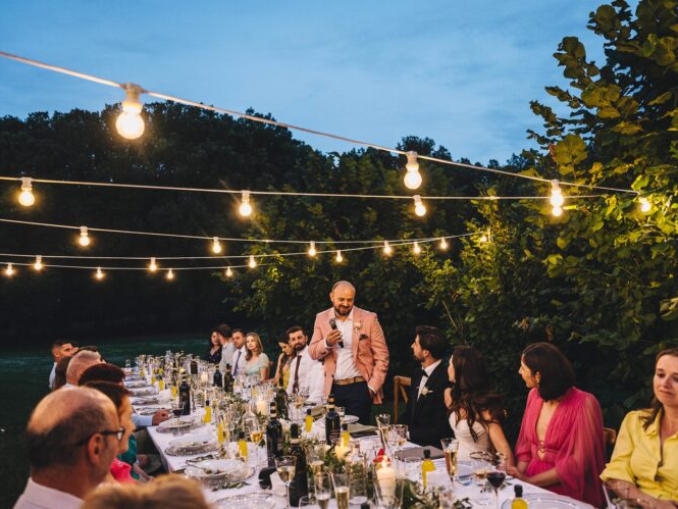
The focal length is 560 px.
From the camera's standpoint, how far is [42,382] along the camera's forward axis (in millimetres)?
12504

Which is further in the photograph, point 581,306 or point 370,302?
point 370,302

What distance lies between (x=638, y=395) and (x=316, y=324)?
2799mm

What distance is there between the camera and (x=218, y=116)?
964 inches

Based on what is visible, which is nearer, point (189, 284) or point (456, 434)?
point (456, 434)

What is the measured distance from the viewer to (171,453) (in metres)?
3.16

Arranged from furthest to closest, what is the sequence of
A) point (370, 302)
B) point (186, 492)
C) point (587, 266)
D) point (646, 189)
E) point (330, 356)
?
point (370, 302)
point (330, 356)
point (587, 266)
point (646, 189)
point (186, 492)

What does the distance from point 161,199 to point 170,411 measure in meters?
18.7

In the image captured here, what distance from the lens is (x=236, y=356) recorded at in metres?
7.28

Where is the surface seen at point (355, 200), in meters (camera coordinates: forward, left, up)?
(9.39, -0.28, 0.91)

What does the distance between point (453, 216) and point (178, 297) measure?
47.3 ft

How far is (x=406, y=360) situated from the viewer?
8.64m

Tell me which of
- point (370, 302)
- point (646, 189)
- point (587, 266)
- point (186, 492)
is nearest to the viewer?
point (186, 492)

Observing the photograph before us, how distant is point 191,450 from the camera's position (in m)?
3.19

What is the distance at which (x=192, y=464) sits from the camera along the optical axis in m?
2.89

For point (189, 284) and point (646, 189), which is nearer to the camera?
point (646, 189)

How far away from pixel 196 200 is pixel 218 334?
13828mm

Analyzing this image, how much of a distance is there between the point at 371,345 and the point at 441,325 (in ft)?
12.4

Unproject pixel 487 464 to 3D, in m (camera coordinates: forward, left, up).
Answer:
(2.16, -0.58, -0.82)

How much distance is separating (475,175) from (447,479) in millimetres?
17064

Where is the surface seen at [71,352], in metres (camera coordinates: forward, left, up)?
(6.05, 2.87, -1.05)

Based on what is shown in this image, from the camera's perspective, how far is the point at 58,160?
21.1 metres

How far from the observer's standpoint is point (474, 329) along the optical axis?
576 centimetres
